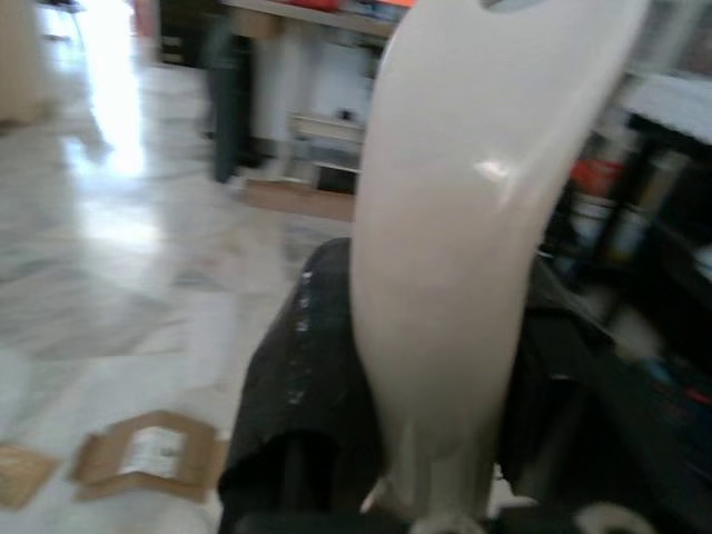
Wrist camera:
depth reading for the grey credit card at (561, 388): no grey credit card in view
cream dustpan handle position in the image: (446, 223)
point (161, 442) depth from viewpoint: 83.8 centimeters
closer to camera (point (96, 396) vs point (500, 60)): point (500, 60)
